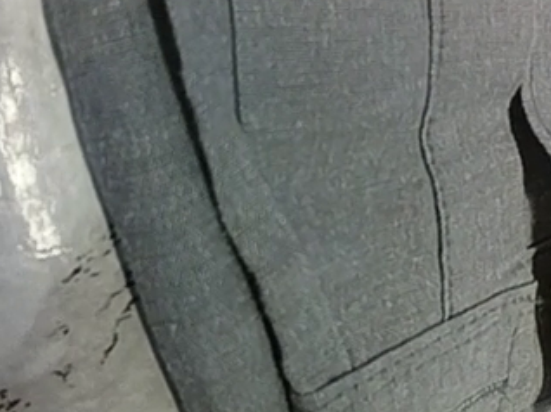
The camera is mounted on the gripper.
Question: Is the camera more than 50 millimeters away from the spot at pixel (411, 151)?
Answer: yes

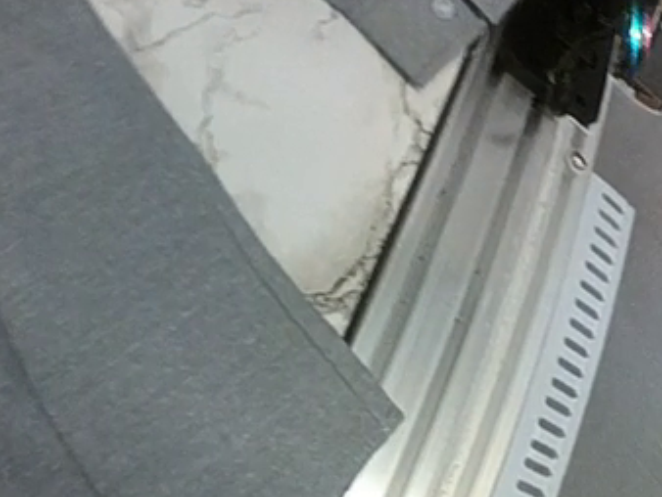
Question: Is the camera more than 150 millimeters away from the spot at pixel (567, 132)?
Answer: yes

